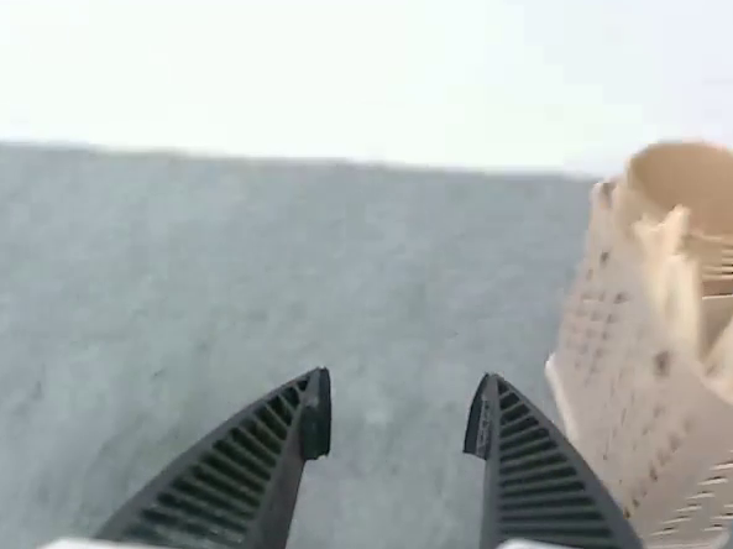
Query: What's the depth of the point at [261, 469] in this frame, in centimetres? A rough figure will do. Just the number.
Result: 10
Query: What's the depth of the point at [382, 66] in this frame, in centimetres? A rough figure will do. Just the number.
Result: 54
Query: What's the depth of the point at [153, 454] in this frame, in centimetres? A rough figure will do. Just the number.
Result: 36
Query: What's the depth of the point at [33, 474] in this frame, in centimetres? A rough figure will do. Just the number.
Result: 36
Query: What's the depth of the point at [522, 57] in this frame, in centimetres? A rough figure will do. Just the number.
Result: 52
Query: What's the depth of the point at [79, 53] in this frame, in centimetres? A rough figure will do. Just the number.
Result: 58
